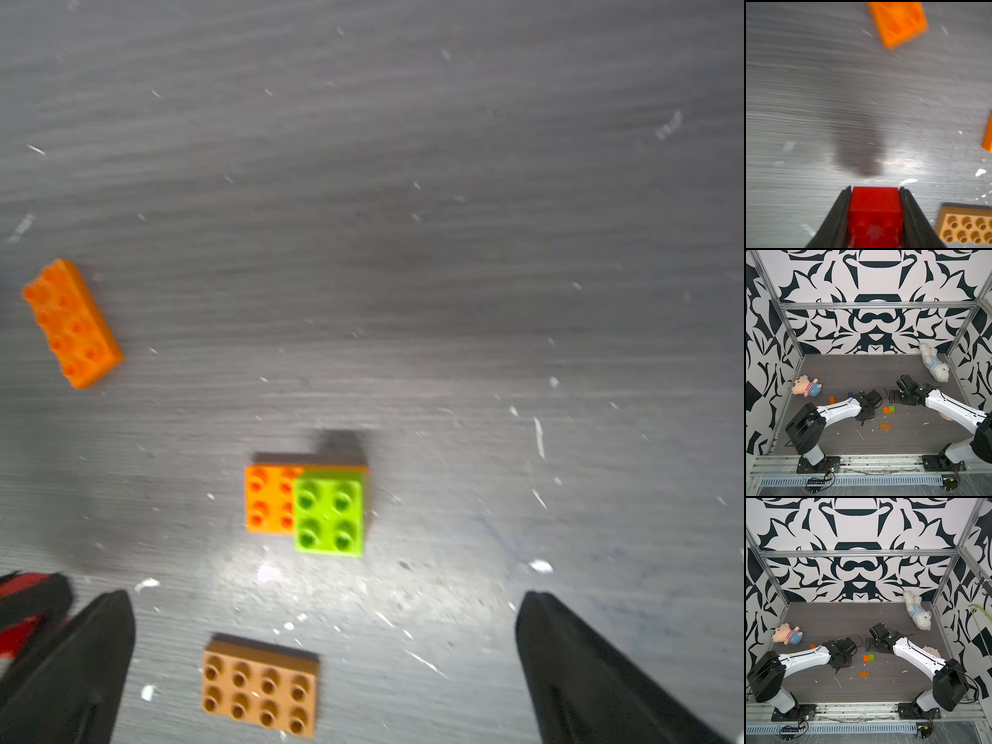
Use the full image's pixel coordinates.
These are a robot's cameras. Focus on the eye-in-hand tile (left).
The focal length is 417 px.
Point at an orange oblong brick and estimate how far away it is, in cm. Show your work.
Pixel: (73, 323)
Endpoints: (43, 269), (101, 378)
Apparent size = √((101 - 43)² + (378 - 269)²) = 123 px
Physical size ≈ 6.6 cm
Depth = focal length · physical size / apparent size = 417 · 6.6 / 123 = 22.4 cm
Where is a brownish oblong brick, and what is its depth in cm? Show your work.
Pixel: (260, 686)
Endpoints: (202, 672), (318, 697)
Apparent size = √((318 - 202)² + (697 - 672)²) = 119 px
Physical size ≈ 6.5 cm
Depth = focal length · physical size / apparent size = 417 · 6.5 / 119 = 22.8 cm
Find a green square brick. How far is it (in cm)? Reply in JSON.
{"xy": [330, 512], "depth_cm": 18.6}
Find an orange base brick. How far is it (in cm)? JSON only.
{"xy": [268, 500], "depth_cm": 21.3}
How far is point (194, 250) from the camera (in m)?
0.229
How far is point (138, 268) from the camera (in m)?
0.238
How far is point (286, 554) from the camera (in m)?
0.224
